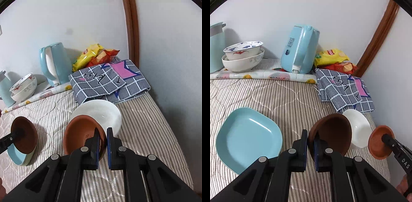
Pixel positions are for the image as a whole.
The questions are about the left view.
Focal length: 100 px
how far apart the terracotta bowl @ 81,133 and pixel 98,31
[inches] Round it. approximately 21 in
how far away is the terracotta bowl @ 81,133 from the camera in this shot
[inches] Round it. approximately 5 in
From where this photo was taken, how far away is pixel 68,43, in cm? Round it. approximately 44 cm
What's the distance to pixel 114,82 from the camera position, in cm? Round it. approximately 33 cm
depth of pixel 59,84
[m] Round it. approximately 0.41 m
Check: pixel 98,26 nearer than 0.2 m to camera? no
